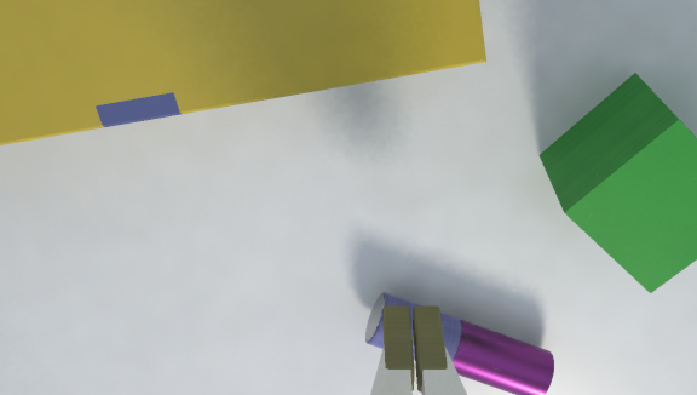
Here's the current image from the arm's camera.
Measure the straight-line distance from the box at (136, 5) to the cube at (645, 185). I need it in inches. Leave out the unit. 4.2
the camera and the cube at (645, 185) less than 10 inches apart? (Y/N) Y
Distance of the spot at (195, 336) from the lens (inches)? Leave out the unit. 8.7
Which lies at the greater depth: the battery at (479, 353) or the box at (136, 5)? battery
Report the depth value at the spot at (17, 245). I need it in inches. Leave out the unit. 8.2
How far does the spot at (695, 224) lie from the point of view of this shot (inches)? Leave out the unit. 6.4
Quick one: depth of the spot at (110, 256) (inches)? Leave out the unit. 8.2
Is it more than 5 inches from the camera to the spot at (539, 17)? (Y/N) Y
